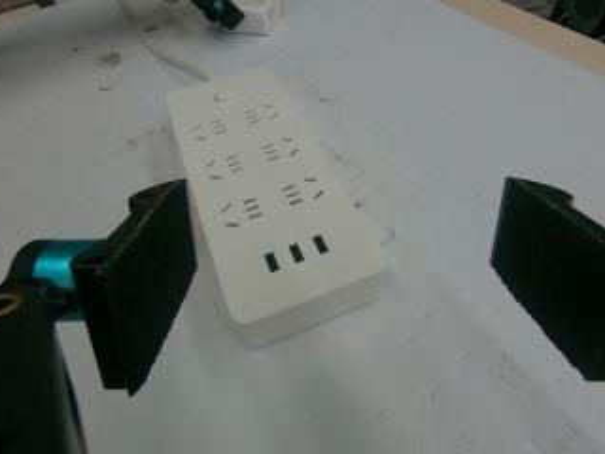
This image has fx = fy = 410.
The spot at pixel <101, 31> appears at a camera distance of 46.4 cm.
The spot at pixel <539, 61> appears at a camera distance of 36.5 cm.
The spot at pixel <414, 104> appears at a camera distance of 34.0 cm.
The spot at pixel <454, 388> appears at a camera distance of 19.9 cm.
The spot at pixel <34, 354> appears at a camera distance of 5.8 cm.
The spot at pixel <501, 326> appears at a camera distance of 21.7 cm.
